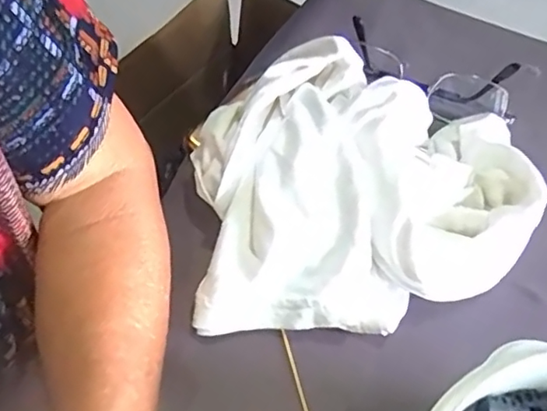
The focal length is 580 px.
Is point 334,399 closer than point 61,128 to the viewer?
No

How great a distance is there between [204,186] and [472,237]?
0.149 m

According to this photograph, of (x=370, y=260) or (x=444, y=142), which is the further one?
(x=444, y=142)

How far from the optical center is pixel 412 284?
0.299 meters

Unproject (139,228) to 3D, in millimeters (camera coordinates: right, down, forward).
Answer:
(-66, 11, 284)

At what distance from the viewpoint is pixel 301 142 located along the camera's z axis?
302 mm

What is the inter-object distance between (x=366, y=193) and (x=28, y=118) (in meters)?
0.164

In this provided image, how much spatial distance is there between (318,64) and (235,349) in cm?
16.1

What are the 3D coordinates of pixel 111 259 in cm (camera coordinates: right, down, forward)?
(-7.6, 2.6, 27.0)

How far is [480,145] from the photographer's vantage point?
0.349 metres

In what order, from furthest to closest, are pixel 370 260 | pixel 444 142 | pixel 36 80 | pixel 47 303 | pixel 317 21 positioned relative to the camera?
1. pixel 317 21
2. pixel 444 142
3. pixel 370 260
4. pixel 47 303
5. pixel 36 80

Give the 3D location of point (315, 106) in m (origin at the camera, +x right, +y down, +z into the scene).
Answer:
(0.022, -0.053, 0.310)

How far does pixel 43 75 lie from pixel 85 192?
0.066 m

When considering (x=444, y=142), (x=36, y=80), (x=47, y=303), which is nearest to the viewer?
(x=36, y=80)

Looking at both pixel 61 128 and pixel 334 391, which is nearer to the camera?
pixel 61 128

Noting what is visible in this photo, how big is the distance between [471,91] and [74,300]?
0.292m

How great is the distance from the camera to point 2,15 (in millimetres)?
216

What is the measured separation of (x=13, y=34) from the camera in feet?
0.730

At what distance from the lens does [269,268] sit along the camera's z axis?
11.75 inches

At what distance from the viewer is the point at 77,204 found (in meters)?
0.285

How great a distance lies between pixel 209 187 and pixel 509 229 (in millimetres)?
164

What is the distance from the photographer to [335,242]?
0.972ft

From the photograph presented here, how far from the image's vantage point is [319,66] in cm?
32.3
